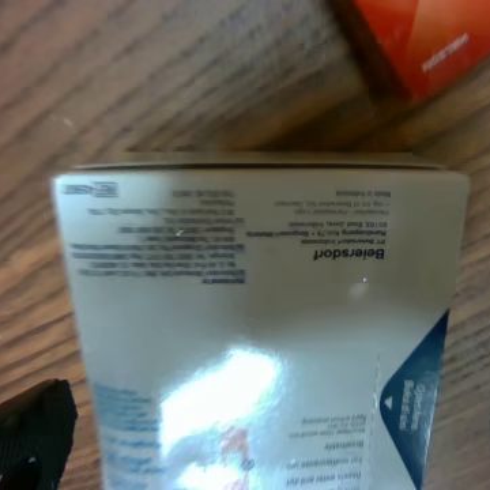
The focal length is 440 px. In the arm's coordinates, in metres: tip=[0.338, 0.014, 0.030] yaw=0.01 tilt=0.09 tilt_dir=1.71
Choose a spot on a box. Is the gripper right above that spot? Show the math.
Box: at (253, 339)
Going straight down, the gripper lands at: (277, 394)
Offset right in the picture: about -0.005 m
Offset up in the picture: about 0.014 m
Picture right, in the arm's axes = (cos(yaw), sin(yaw)) = (cos(0.01), sin(0.01)) = (1.000, 0.010)
Picture up, in the arm's axes = (-sin(yaw), cos(yaw)) = (-0.010, 1.000)
Move = offset right * picture right + offset up * picture up = -0.005 * (1.000, 0.010) + 0.014 * (-0.010, 1.000) = (-0.005, 0.014) m
Goal = tip + move = (0.338, 0.014) + (-0.005, 0.014) = (0.333, 0.028) m
Distance to move = sqrt((-0.005)^2 + 0.014^2) = 0.015 m
Lined up (within 0.02 m)? 0.015 < 0.02, so yes
